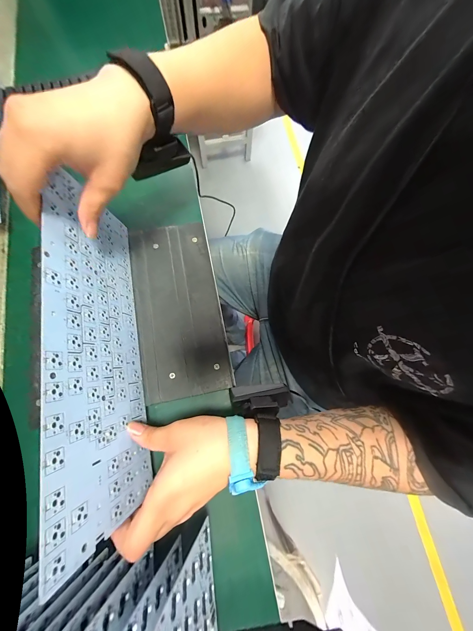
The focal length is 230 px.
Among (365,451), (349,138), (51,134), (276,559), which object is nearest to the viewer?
(51,134)

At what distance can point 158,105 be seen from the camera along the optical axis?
0.20 metres

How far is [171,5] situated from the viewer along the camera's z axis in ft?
2.26

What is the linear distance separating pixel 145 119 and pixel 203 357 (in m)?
0.26

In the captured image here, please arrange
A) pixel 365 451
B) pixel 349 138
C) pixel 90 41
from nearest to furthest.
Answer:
1. pixel 349 138
2. pixel 365 451
3. pixel 90 41

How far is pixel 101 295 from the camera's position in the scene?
0.25 meters

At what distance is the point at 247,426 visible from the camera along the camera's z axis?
23.7 centimetres

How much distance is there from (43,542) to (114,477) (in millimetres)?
66

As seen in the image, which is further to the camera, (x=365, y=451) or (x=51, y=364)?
(x=365, y=451)

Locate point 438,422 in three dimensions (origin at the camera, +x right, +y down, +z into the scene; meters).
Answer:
(0.180, 0.096, 0.202)

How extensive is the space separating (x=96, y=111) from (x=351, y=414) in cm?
38.6

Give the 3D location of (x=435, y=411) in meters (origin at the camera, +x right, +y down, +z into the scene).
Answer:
(0.177, 0.086, 0.202)

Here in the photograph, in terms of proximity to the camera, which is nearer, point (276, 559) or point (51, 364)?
point (51, 364)

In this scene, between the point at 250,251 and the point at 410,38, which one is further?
the point at 250,251

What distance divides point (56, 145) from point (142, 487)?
321 millimetres

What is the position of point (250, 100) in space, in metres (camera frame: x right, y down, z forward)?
(0.017, -0.262, 0.277)

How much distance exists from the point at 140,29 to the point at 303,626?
59.73 inches

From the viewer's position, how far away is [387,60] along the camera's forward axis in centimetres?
16.2

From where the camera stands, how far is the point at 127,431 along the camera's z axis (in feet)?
0.79

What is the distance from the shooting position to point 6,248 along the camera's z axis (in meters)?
0.35

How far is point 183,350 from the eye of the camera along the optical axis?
0.30m

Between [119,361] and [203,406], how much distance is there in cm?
12.1

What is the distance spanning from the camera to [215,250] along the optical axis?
0.57 metres
